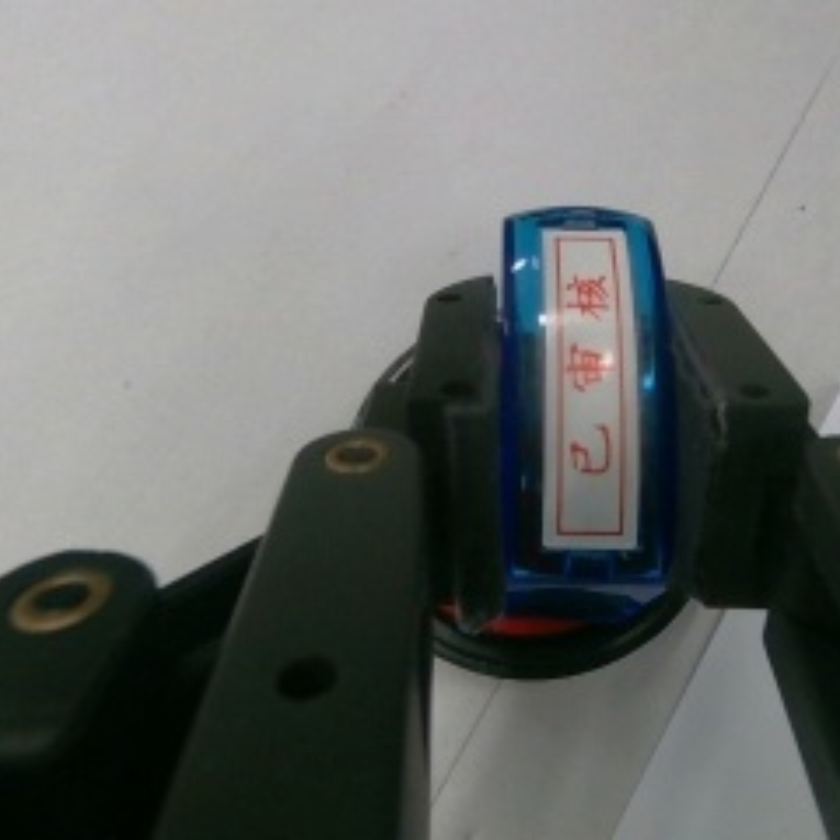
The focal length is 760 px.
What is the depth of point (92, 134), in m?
0.182
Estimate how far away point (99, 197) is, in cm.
17.6
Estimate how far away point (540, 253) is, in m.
0.105
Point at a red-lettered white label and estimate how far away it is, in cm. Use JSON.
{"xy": [589, 386], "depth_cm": 9.8}
